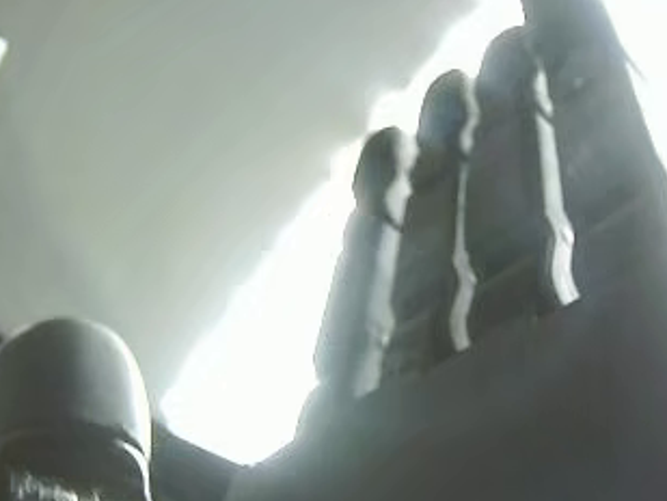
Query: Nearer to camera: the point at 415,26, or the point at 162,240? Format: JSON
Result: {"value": "point at 415,26"}
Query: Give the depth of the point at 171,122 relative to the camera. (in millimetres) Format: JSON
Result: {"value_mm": 461}
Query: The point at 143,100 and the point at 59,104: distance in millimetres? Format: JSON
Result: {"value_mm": 55}
